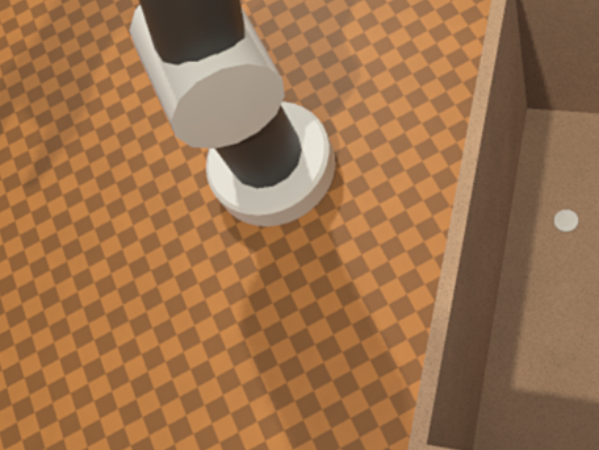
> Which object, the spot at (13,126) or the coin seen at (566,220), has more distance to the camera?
the spot at (13,126)
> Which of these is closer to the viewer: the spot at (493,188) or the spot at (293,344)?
the spot at (493,188)
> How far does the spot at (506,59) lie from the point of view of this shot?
~73.7 cm
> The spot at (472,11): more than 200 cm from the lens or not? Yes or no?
no
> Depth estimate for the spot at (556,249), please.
~83.6 cm
